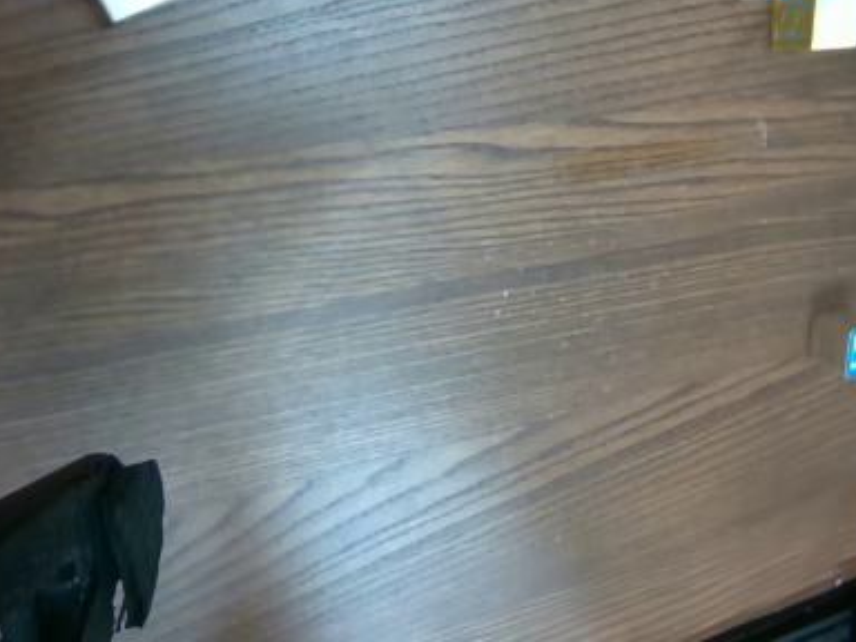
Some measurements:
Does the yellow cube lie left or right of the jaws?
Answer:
Right
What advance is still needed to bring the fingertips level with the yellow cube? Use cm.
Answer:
30.1 centimeters
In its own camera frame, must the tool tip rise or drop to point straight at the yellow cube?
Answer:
Up
